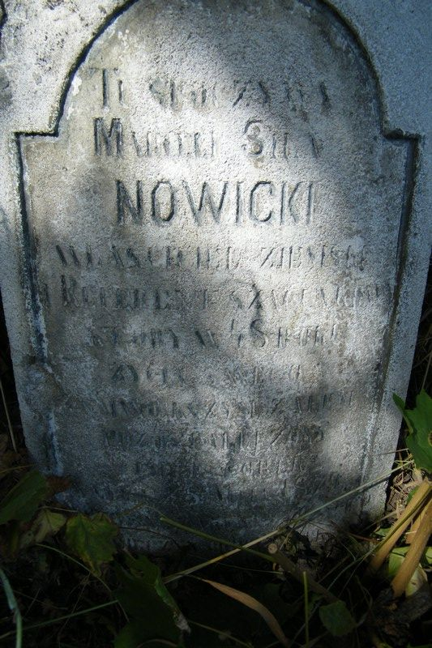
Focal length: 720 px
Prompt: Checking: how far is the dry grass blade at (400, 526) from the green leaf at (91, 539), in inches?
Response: 14.9 inches

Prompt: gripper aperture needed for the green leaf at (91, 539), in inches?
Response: 2.9 inches

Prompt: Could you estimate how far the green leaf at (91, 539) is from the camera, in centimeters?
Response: 83.8 centimeters

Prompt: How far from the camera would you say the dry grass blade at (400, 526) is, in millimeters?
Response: 895 millimeters

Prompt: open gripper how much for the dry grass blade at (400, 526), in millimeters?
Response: 15 millimeters

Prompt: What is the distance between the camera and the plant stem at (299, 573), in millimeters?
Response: 846 millimeters

